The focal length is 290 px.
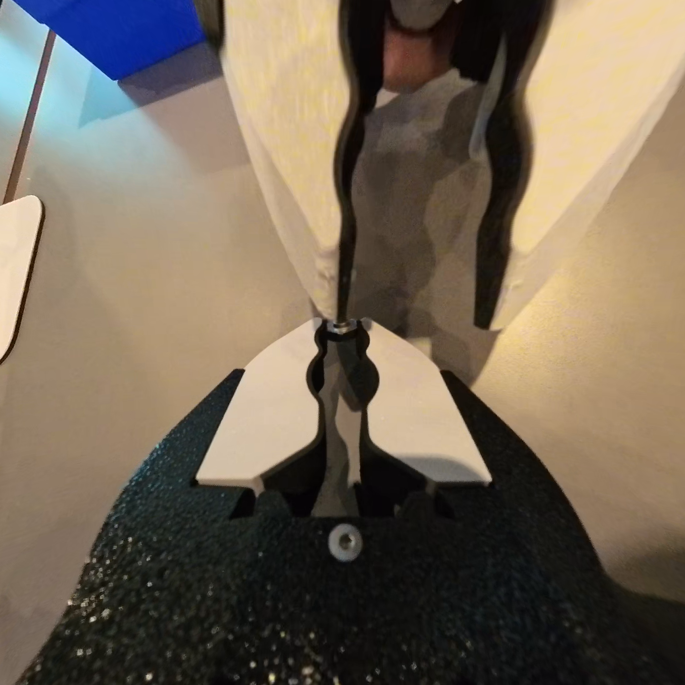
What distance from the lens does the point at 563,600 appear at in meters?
0.04

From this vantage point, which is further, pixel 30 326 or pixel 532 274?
pixel 30 326

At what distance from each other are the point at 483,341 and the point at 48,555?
29.7 centimetres

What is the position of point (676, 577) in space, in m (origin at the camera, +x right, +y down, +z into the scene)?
(0.110, 0.077, 0.094)

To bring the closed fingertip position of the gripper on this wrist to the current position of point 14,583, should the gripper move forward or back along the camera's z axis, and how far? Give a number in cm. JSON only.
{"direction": "forward", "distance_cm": 5.0}

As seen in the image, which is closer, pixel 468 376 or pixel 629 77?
pixel 629 77

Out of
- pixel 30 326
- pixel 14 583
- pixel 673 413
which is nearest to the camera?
pixel 673 413

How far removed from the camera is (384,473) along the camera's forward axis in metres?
0.07

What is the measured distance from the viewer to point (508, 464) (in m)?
0.07

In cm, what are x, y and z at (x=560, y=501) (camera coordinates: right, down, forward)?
(4.5, 3.3, 6.0)

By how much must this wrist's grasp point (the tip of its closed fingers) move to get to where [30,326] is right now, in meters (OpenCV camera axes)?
(-0.265, -0.005, 0.101)

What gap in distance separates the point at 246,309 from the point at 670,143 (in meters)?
0.21

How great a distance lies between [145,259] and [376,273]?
0.18m

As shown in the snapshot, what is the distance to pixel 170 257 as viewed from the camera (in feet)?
0.67

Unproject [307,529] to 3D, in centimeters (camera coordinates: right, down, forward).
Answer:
(-0.6, 3.3, 5.1)

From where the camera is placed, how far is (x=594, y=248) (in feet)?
0.40

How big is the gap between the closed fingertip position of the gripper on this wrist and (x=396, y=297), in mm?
31

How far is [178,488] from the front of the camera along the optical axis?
61mm

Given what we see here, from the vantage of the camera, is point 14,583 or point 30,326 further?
point 30,326

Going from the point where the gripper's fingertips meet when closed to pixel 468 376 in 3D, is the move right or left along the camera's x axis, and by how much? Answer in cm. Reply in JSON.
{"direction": "right", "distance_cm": 5.6}

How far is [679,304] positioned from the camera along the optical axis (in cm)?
10.8

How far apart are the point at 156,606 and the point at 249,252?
0.566 feet

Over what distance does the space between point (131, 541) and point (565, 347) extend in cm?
14.9

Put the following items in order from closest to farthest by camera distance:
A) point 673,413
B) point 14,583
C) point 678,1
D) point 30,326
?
point 678,1 < point 673,413 < point 14,583 < point 30,326

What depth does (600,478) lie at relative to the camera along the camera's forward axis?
0.11 meters

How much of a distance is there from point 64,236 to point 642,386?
0.40 meters

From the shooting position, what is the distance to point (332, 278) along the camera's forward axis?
0.06 m
